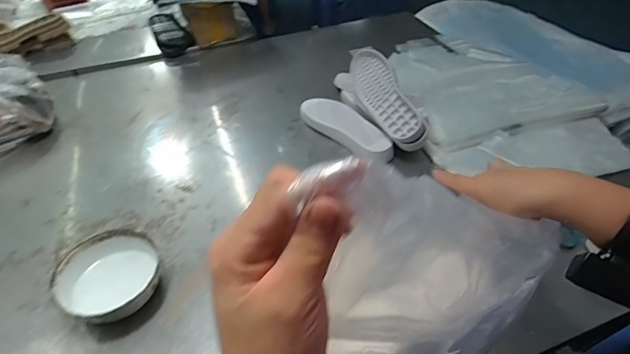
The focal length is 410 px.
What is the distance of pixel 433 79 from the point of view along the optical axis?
82.2 centimetres

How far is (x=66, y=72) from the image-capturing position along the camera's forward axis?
1.04 meters

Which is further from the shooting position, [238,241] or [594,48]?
[594,48]

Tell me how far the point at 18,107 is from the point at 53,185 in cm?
18.2

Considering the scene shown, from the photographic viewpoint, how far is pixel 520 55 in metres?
0.83

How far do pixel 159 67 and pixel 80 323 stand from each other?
69.2cm

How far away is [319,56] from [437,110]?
0.30m

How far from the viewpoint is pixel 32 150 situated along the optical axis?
87.3 centimetres

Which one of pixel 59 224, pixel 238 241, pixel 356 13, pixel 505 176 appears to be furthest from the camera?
pixel 356 13

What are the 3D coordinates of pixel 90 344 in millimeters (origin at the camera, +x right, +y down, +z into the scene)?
(-325, 242, 587)

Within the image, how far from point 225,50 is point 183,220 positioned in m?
0.52

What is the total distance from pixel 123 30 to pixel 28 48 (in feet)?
0.77

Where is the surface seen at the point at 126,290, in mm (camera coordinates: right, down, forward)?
(-281, 169, 606)

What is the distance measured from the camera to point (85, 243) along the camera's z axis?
645 mm

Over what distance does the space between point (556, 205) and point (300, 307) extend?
0.31 meters

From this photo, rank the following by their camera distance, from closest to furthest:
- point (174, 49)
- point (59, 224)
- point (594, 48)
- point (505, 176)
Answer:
1. point (505, 176)
2. point (59, 224)
3. point (594, 48)
4. point (174, 49)

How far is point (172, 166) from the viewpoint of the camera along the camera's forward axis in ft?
2.72

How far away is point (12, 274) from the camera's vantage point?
0.66 metres

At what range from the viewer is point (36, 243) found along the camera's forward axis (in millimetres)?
706

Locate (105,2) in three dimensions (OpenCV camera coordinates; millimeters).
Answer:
(-640, -534, 1243)

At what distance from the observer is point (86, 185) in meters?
0.79

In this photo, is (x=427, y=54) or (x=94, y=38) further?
(x=94, y=38)

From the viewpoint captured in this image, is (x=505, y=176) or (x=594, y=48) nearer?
(x=505, y=176)
